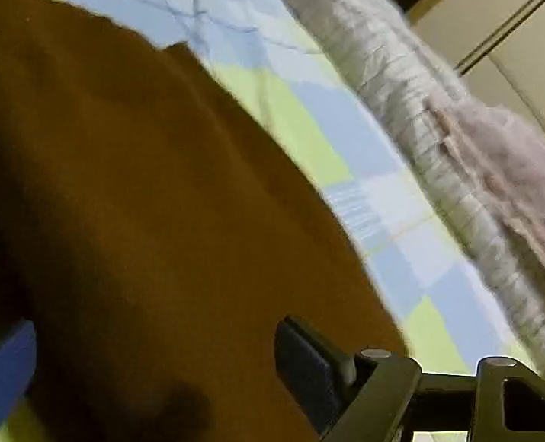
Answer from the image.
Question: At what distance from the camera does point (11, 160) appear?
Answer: 16.2 centimetres from the camera.

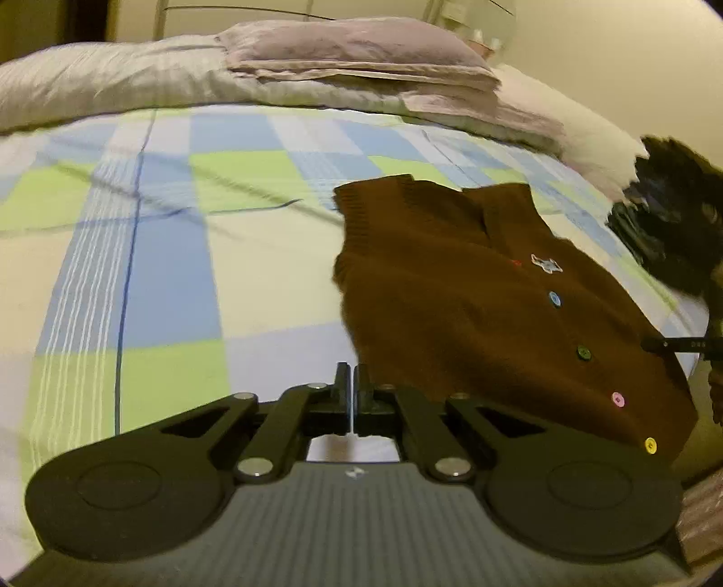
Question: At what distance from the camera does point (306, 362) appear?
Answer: 22.1 centimetres from the camera.

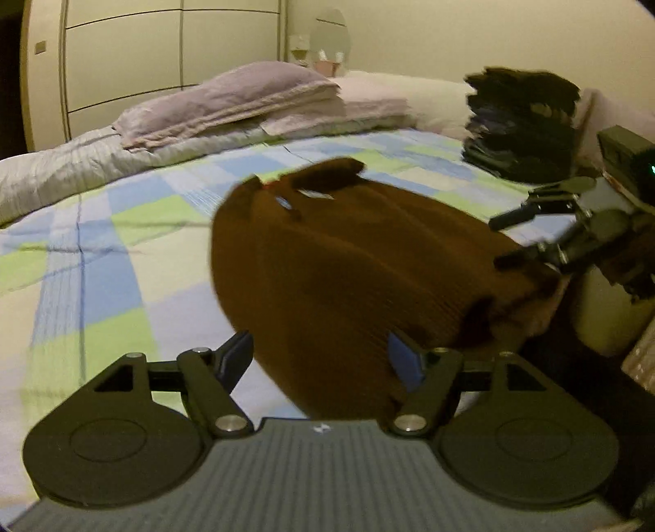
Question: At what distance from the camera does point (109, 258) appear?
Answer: 34.9 centimetres from the camera.

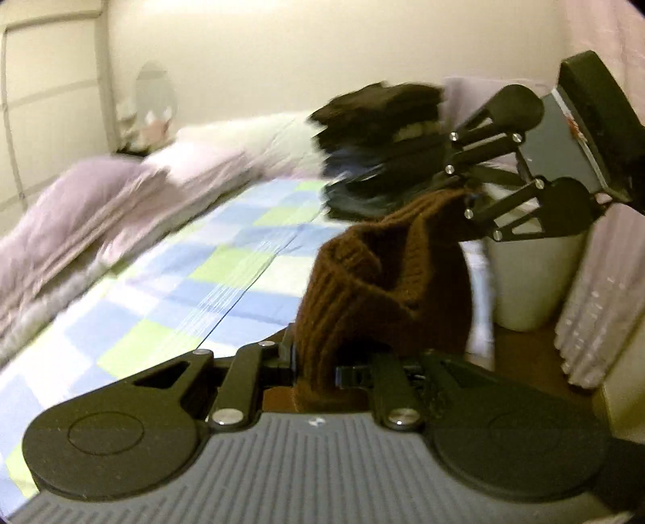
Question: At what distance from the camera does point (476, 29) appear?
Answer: 83.1 centimetres from the camera.

